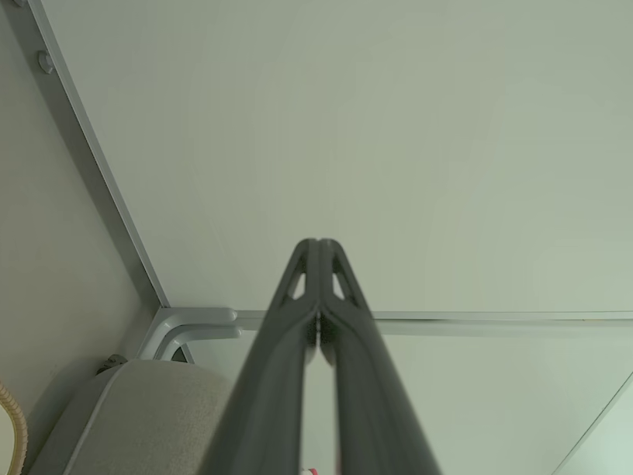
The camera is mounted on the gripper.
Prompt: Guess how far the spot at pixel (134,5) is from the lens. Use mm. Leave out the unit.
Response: 513

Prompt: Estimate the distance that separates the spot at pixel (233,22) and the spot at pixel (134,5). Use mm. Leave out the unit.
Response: 136

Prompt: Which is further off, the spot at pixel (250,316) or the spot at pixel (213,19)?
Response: spot at pixel (250,316)

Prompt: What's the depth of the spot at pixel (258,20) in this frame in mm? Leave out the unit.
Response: 519

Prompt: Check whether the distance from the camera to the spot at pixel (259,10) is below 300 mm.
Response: No.

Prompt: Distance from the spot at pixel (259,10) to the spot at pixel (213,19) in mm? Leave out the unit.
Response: 64

